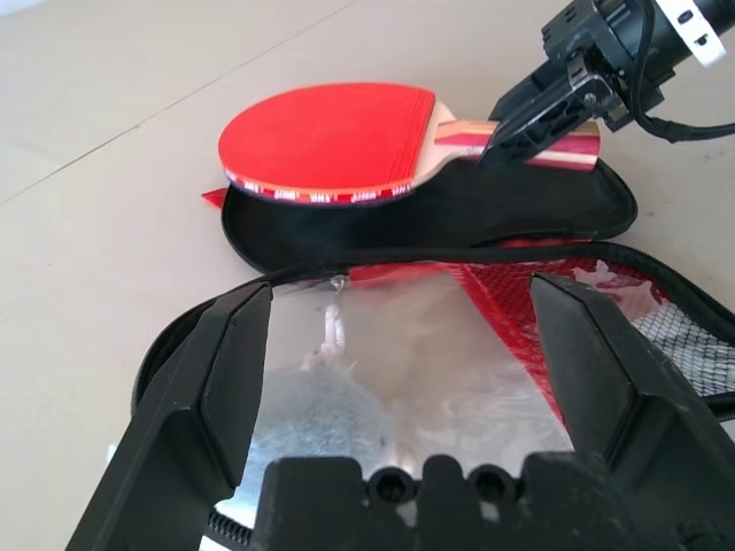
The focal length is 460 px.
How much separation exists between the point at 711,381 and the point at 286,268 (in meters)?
0.227

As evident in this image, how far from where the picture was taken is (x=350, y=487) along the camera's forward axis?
2.46 inches

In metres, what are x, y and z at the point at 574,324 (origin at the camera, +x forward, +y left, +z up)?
(0.093, -0.043, -0.010)

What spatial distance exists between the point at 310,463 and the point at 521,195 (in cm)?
28.6

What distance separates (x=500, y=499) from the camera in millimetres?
61

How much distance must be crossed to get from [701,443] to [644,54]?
10.01 inches

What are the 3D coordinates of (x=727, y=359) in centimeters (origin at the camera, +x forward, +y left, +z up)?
(21.8, -17.4, -4.0)

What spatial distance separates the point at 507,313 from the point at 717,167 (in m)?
0.236

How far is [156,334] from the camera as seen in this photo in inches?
10.18

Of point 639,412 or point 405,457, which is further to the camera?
point 405,457

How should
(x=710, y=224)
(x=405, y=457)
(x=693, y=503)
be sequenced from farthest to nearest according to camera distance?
(x=710, y=224)
(x=405, y=457)
(x=693, y=503)

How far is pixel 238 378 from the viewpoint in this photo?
0.095 metres

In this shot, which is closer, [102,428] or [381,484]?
[381,484]

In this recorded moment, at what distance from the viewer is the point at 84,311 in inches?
10.64

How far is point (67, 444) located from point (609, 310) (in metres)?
0.238

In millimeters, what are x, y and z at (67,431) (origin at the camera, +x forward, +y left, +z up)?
(217, 146, -74)

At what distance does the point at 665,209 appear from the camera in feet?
0.997

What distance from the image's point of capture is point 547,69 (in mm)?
286

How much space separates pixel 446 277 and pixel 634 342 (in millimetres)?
185

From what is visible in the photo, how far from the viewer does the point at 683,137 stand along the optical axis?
0.276 meters

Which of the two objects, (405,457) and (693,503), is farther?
(405,457)

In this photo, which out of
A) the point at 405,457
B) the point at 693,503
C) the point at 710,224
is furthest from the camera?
the point at 710,224

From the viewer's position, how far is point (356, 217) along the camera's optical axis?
1.022 feet
